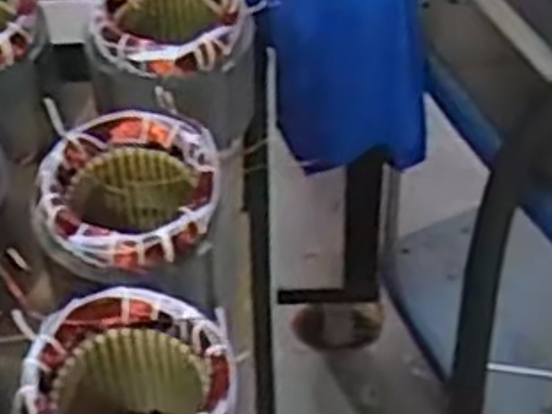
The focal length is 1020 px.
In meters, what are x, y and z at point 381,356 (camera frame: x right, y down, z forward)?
(0.174, 0.249, 1.776)

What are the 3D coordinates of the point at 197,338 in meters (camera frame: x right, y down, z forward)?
(-0.053, 0.088, 0.695)

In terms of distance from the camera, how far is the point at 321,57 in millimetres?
1218

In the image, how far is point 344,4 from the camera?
3.841 feet

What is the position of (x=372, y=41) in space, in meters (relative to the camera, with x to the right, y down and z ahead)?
(0.114, -0.197, 1.221)

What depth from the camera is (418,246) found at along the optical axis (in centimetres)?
176.6

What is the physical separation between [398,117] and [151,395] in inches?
24.66

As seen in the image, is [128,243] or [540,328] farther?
[540,328]

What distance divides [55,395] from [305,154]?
67.7 centimetres

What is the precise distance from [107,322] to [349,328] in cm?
101.7

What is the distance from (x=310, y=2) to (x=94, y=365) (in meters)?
0.557

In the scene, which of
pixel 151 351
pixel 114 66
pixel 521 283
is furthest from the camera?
pixel 521 283

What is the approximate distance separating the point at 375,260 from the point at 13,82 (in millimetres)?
922

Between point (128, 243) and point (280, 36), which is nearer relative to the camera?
point (128, 243)

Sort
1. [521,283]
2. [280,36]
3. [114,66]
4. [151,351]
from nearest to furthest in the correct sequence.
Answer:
[151,351] → [114,66] → [280,36] → [521,283]

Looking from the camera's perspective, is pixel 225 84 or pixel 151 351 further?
pixel 225 84

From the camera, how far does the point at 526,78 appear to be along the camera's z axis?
1.235 metres

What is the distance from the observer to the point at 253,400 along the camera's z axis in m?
0.801

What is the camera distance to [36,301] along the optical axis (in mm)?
908

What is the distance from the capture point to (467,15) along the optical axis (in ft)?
4.395

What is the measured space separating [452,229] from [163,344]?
3.869ft

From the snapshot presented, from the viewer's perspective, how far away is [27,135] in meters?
1.008

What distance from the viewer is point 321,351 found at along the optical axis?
176.9 cm
